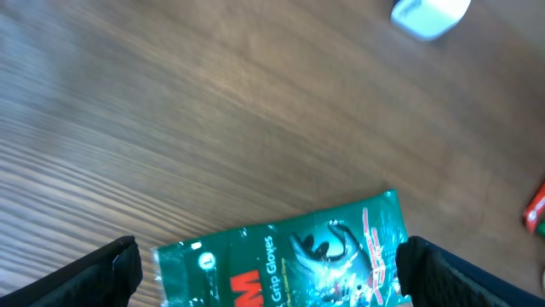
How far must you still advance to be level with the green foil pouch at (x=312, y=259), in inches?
5.8 inches
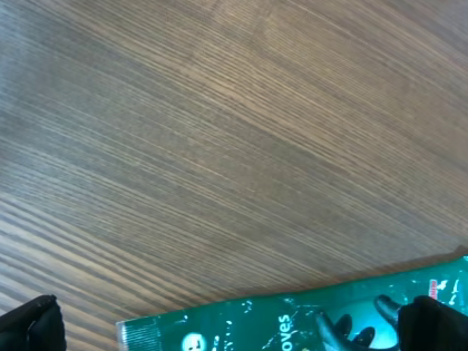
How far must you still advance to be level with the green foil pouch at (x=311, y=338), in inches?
4.3 inches
